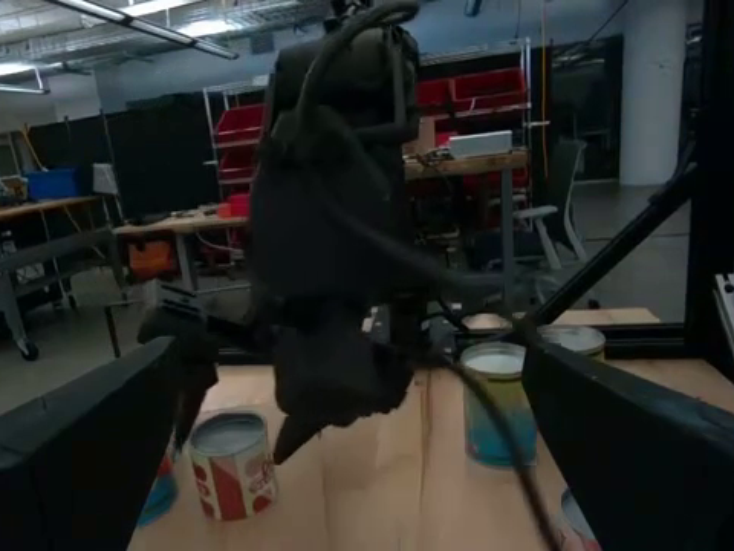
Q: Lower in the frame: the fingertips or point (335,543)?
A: point (335,543)
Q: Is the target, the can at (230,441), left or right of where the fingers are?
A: left
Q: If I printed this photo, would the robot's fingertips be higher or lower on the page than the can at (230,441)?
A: higher
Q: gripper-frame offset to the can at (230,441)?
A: 8.0 centimetres left; 19.2 centimetres down; 21.9 centimetres forward
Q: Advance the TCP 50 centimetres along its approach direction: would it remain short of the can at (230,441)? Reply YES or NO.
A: NO
